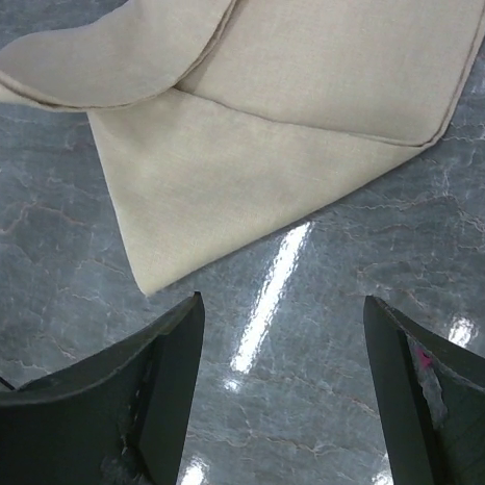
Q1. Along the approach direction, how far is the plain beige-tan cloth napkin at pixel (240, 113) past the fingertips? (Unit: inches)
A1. The axial distance from the jaws to the plain beige-tan cloth napkin is 8in.

